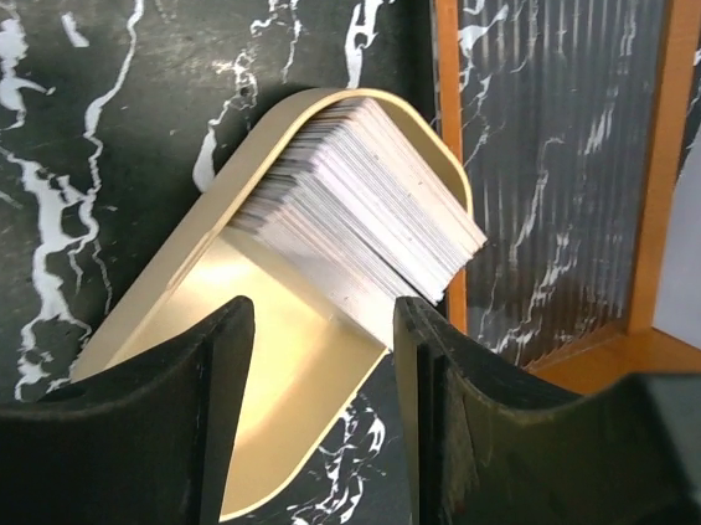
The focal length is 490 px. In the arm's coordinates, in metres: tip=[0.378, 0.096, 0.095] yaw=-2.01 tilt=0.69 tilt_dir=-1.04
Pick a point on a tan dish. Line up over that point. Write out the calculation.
Tan dish: at (314, 359)
Spot straight below the gripper: (294, 275)
Gap right in the image ≈ 0.026 m
Gap up in the image ≈ -0.066 m
Image right, in the arm's axes = (cos(yaw), sin(yaw)) = (cos(-2.01), sin(-2.01)) = (-0.425, -0.905)
Image up, in the arm's axes = (-sin(yaw), cos(yaw)) = (0.905, -0.425)
Move = gap right * image right + gap up * image up = 0.026 * (-0.425, -0.905) + (-0.066) * (0.905, -0.425) = (-0.071, 0.005) m
New position = tip + move = (0.378, 0.096) + (-0.071, 0.005) = (0.307, 0.101) m
Distance to move = sqrt((-0.071)^2 + 0.005^2) = 0.071 m
Lined up before the move (within 0.02 m)? 0.071 >= 0.02, so no
